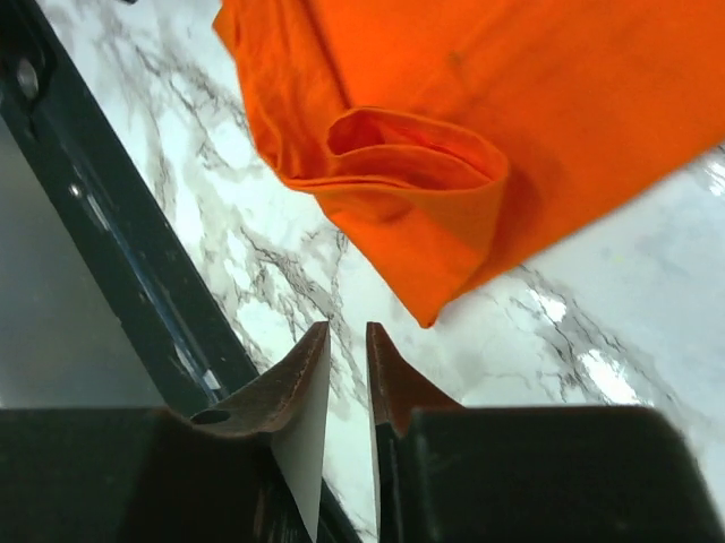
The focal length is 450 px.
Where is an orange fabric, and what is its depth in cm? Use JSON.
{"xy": [459, 132], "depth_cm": 17.2}
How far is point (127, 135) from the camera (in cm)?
33.6
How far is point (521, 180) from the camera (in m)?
0.19
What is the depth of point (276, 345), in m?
0.30
